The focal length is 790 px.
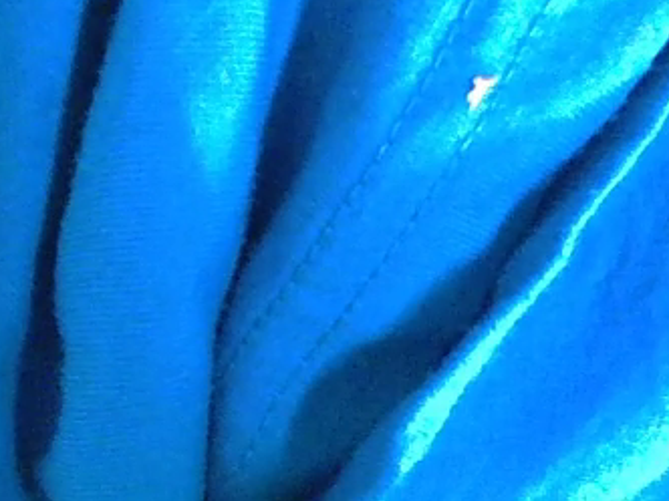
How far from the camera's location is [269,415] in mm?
82

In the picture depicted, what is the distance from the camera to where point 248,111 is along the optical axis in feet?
0.255

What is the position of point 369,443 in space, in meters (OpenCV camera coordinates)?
(0.004, 0.021, 0.086)

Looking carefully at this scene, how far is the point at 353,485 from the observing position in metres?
0.084

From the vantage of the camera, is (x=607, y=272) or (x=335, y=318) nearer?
(x=335, y=318)

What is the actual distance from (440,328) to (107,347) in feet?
0.118

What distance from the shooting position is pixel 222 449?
82mm

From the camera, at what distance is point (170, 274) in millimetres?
76

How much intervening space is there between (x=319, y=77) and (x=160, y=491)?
4.5 centimetres

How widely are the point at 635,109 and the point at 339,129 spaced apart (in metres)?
0.036

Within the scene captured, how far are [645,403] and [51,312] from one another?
74mm

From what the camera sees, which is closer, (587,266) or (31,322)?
(31,322)

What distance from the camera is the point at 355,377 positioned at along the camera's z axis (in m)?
0.085

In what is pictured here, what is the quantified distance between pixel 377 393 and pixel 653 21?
5.0 centimetres

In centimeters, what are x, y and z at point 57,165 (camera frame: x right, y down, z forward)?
(-2.9, -0.9, 8.0)

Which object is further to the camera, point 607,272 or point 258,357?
point 607,272

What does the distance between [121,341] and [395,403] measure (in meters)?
0.031

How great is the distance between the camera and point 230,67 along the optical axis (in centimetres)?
7.6

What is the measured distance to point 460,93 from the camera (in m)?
0.081

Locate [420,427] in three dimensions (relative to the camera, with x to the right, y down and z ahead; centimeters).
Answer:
(0.9, 2.0, 8.6)

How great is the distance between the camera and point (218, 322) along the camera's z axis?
82mm
